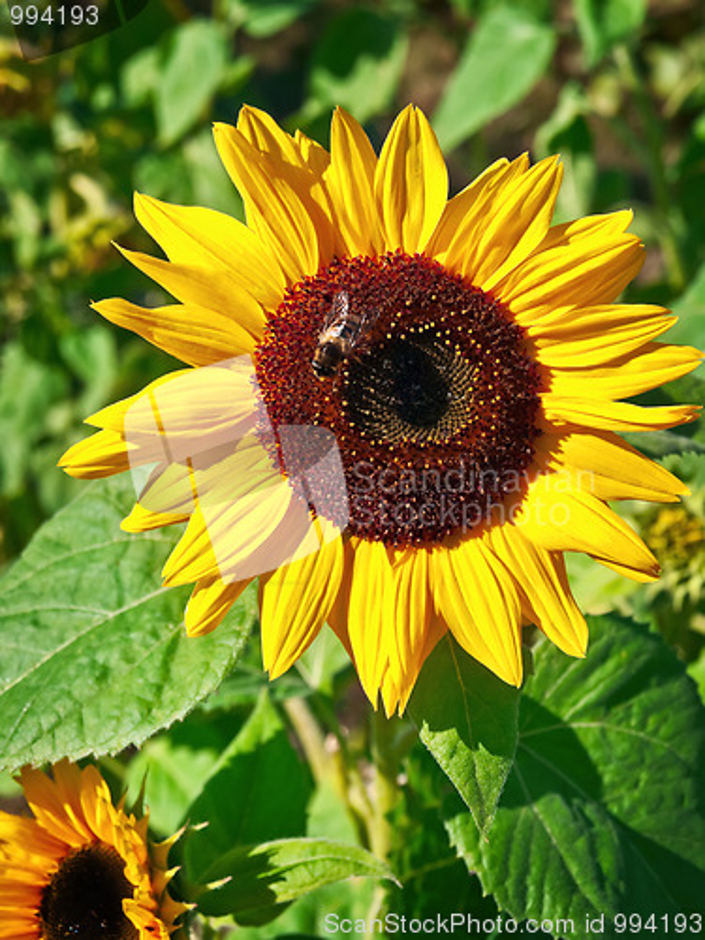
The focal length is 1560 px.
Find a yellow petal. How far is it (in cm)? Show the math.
Location: (187, 412)
Edges: (91, 422), (256, 393)
Size in the image = sqrt((256 - 91)**2 + (422 - 393)**2) = 168 px
Real size ~ 2.9 cm
Distance = focal length * real size / size in the image = 1560 * 2.9 / 168 = 26.9 cm
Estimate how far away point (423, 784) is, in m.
0.318
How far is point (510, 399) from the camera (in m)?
0.276
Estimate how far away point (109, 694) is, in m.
0.269
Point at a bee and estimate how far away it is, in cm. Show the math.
Location: (337, 337)
Edges: (322, 378), (348, 296)
Size in the image = sqrt((348 - 322)**2 + (378 - 296)**2) = 86 px
Real size ~ 1.5 cm
Distance = focal length * real size / size in the image = 1560 * 1.5 / 86 = 27.2 cm
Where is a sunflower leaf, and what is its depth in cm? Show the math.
Location: (281, 875)
Edges: (198, 895), (382, 861)
Size in the image = sqrt((382 - 198)**2 + (895 - 861)**2) = 187 px
Real size ~ 3.2 cm
Distance = focal length * real size / size in the image = 1560 * 3.2 / 187 = 26.7 cm
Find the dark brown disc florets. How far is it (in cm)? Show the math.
Location: (407, 391)
Edges: (320, 271), (489, 512)
Size in the image = sqrt((489 - 320)**2 + (512 - 271)**2) = 294 px
Real size ~ 5.2 cm
Distance = focal length * real size / size in the image = 1560 * 5.2 / 294 = 27.6 cm
